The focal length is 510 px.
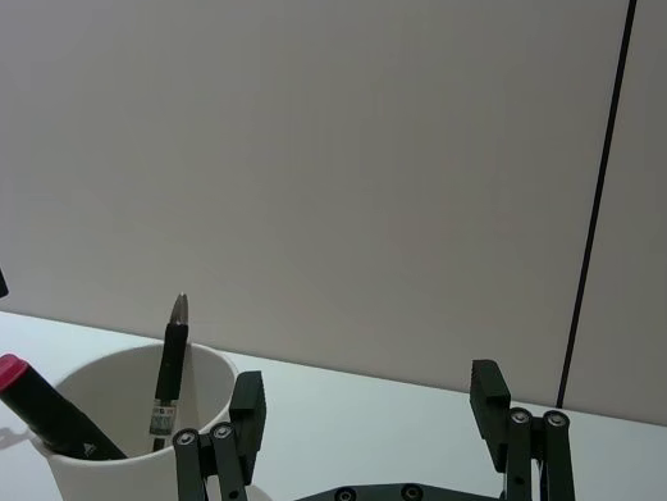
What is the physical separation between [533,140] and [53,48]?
380mm

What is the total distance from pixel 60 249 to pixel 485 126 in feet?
1.337

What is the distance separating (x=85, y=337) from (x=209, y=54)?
296mm

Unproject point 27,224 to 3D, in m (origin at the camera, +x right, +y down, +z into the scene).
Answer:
(-0.294, -0.025, 0.495)

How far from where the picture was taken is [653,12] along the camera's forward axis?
26.9cm

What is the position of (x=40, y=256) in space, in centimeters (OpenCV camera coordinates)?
(-28.8, 0.6, 50.6)

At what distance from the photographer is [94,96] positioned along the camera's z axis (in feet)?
1.367

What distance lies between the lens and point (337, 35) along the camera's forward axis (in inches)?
13.15

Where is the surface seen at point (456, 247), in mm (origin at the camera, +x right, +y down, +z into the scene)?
(89, -2, 363)

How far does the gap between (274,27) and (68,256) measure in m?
0.306

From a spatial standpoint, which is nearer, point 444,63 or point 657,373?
point 444,63

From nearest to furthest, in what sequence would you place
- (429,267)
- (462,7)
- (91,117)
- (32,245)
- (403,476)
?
(462,7) < (403,476) < (429,267) < (91,117) < (32,245)

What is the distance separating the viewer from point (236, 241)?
1.399 feet

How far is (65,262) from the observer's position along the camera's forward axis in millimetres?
498

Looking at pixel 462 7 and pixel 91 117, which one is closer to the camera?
pixel 462 7

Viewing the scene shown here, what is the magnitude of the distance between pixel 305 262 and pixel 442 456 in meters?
0.177

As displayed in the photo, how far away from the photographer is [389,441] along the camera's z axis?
0.363 metres

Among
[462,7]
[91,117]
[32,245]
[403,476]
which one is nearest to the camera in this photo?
[462,7]

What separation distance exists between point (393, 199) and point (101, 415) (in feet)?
0.743

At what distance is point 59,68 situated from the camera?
0.416m

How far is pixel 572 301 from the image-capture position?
34.9 centimetres

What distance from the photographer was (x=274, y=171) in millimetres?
389

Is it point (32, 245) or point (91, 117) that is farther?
point (32, 245)
